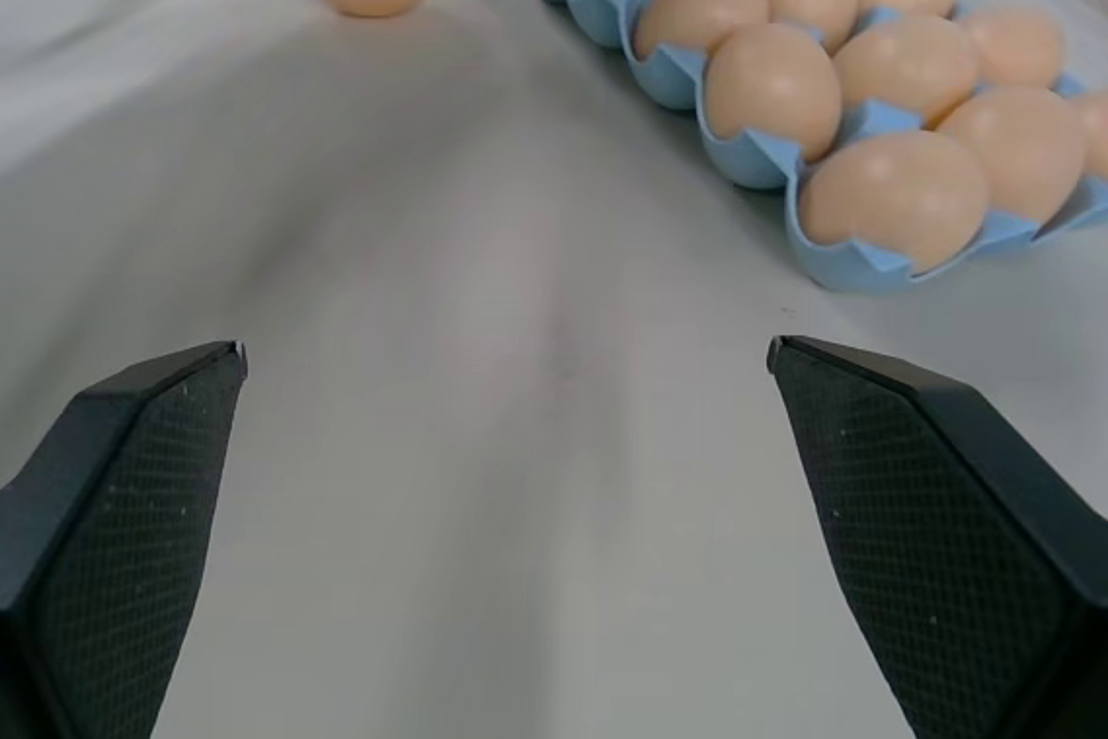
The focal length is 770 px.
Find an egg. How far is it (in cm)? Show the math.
Location: (1023, 133)
Endpoints: (987, 92), (1064, 200)
Span in the image = √((1064 - 987)² + (200 - 92)²) = 133 px
True span ≈ 3.8 cm
Depth = focal length × true span / span in the image = 770 × 3.8 / 133 = 22.0 cm
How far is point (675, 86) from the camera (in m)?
0.254
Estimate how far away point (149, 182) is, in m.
0.230
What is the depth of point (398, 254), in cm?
22.2
